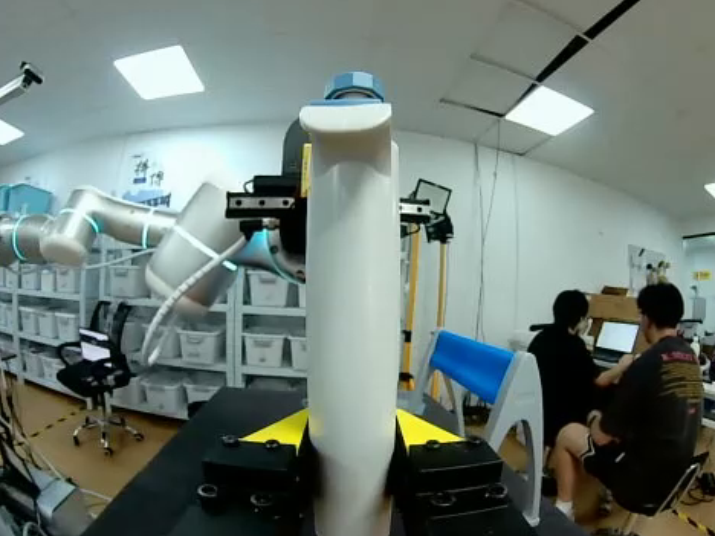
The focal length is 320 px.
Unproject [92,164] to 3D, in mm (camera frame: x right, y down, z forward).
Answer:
(-2853, -1211, 2487)

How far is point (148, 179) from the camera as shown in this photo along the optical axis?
8.382 feet

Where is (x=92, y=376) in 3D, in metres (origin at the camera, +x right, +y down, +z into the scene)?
(-1.575, 0.600, 1.346)

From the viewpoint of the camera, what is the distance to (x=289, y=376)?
226.7cm

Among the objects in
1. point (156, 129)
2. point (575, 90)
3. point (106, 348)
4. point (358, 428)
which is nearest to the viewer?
point (358, 428)

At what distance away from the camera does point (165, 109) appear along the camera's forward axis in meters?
2.30

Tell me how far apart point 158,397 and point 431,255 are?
250.3cm

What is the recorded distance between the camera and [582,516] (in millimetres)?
965

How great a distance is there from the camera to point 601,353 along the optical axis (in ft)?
5.55

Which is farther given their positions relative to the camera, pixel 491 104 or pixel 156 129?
pixel 156 129

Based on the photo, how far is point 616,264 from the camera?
3088mm

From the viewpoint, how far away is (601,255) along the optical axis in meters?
3.06

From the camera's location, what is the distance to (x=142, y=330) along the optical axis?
2.01 metres

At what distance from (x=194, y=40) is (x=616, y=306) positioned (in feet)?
15.01

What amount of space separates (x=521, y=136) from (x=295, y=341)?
2.71 m

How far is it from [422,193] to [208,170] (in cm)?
191.3

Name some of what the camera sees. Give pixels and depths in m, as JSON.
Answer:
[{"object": "pipette", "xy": [349, 290], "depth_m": 0.081}]

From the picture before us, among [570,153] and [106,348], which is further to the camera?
[570,153]
